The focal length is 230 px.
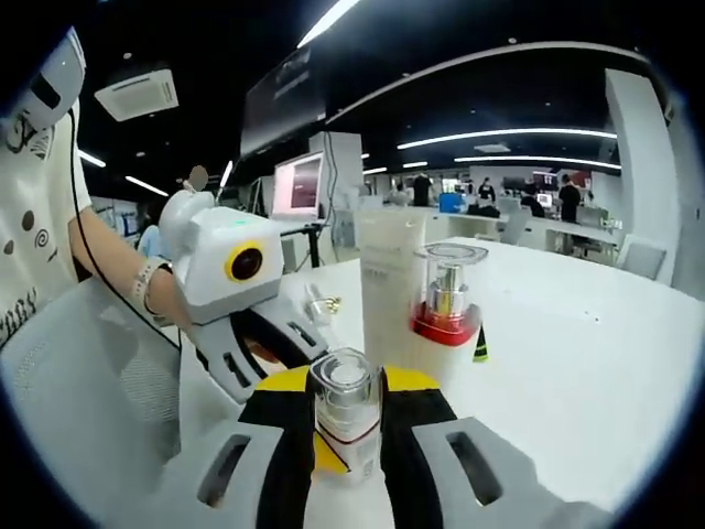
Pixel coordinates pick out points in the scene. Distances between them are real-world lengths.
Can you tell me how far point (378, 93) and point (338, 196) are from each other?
2.122 meters

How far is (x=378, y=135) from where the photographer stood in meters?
4.682

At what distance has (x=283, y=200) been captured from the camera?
0.882 m

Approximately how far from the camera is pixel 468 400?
189 mm

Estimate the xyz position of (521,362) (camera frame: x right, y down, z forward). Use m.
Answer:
(0.224, 0.125, 0.222)

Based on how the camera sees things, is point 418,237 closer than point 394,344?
Yes

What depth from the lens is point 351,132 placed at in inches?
178.99

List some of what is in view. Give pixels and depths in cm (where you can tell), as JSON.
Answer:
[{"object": "white tabletop", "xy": [573, 353]}, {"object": "bottle", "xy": [345, 413], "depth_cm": 8.9}, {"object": "lit monitor", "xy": [297, 185], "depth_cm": 80.7}]

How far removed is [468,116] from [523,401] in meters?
4.639

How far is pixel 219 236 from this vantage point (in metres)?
0.116

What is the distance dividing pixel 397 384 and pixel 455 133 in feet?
17.860

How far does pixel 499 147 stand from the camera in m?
3.927

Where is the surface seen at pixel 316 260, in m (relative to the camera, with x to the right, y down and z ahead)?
(-0.132, -0.019, 0.954)

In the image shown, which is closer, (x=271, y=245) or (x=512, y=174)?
(x=271, y=245)

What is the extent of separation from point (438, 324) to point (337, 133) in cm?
512.8

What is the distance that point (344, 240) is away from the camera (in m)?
4.472

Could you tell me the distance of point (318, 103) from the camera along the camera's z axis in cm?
52.9

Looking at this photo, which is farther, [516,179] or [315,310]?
[516,179]
